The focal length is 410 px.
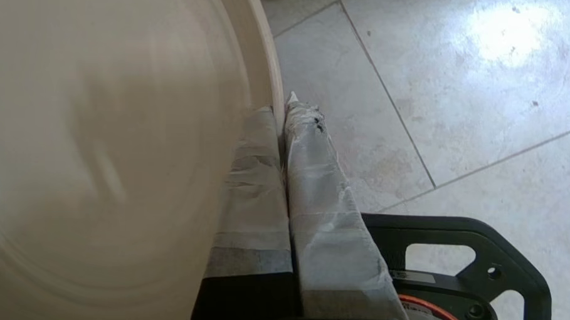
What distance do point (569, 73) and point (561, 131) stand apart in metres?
0.083

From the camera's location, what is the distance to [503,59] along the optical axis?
0.606 m

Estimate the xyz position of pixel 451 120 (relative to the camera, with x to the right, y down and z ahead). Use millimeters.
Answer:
(252, -61, 635)

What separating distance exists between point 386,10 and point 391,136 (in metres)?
0.194

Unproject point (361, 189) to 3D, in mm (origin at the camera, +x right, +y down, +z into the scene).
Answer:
(124, 48, 679)

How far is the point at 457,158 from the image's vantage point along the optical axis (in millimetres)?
645

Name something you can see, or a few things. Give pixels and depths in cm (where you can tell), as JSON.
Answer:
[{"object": "plate", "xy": [51, 123]}, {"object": "pale tiled floor", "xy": [472, 98], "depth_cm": 62.4}]

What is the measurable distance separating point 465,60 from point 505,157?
15.9 centimetres

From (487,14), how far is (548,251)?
369mm

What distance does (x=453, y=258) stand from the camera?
2.224 feet

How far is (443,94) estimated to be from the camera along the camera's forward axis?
0.628 meters

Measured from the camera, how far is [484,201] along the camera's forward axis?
2.141 feet

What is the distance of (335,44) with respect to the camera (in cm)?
63.6

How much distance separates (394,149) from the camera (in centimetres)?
65.7

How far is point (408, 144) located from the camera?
0.652 metres
